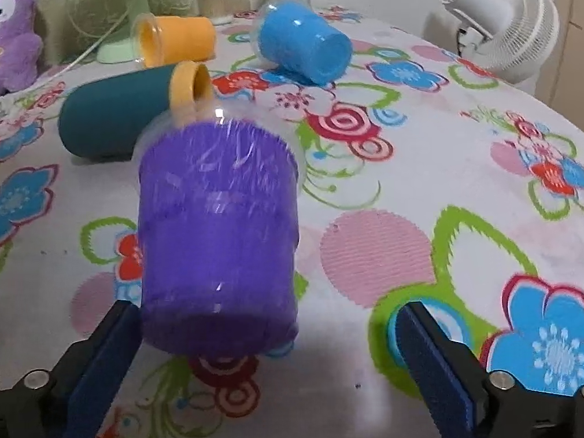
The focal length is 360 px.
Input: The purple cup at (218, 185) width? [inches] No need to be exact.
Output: 2 inches or so.
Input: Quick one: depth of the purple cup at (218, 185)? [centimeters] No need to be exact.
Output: Roughly 11 centimeters.
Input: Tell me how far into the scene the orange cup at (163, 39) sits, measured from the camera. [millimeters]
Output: 324 millimeters.
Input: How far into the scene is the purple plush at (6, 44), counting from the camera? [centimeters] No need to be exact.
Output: The purple plush at (6, 44) sits about 39 centimeters away.
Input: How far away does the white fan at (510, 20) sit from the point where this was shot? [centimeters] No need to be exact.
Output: It's 56 centimeters away.
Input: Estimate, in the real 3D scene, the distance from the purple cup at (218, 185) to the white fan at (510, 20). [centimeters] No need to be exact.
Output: I get 80 centimeters.
